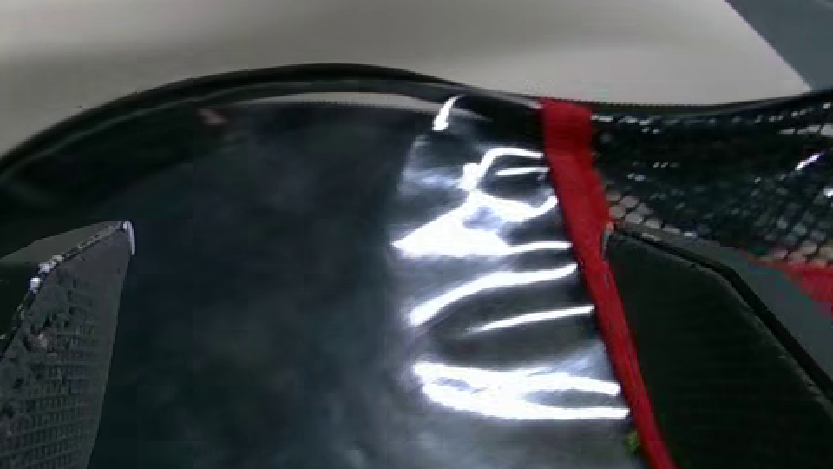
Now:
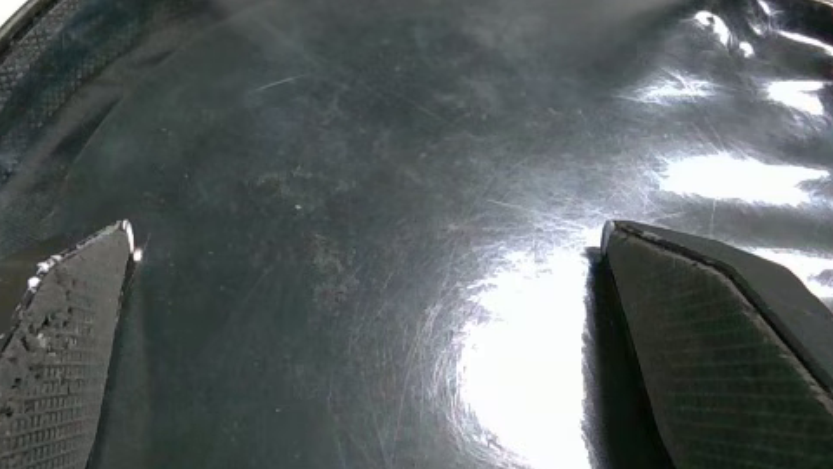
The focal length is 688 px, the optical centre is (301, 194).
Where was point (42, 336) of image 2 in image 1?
on the gripper
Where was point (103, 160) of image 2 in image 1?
hidden
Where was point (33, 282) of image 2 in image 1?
on the gripper
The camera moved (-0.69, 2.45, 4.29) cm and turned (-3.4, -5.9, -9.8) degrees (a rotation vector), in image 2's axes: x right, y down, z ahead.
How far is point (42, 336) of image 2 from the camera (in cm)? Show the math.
Match in image 1: it moves with the camera, so can't triangulate
Depth ≈ 7.1 cm
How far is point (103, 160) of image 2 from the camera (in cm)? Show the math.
Match in image 1: hidden, so can't triangulate
Depth ≈ 11.6 cm
